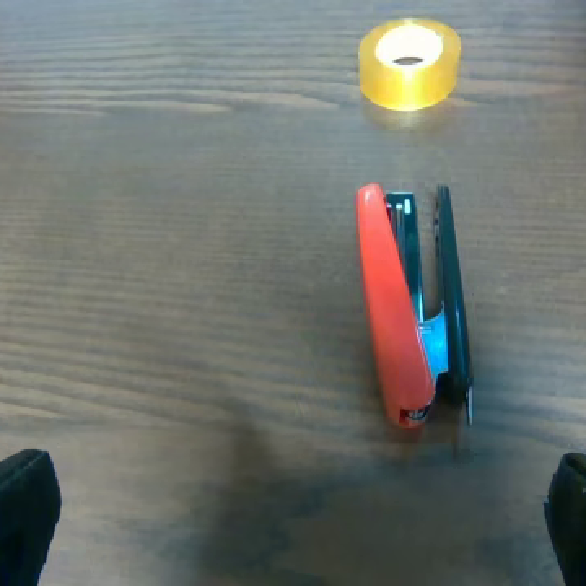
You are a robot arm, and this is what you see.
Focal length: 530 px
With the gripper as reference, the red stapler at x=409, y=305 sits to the right.
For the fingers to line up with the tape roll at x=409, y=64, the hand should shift 6 centimetres right.
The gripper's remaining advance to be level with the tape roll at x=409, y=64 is 23 centimetres.
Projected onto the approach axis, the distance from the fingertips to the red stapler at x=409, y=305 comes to 10 centimetres.
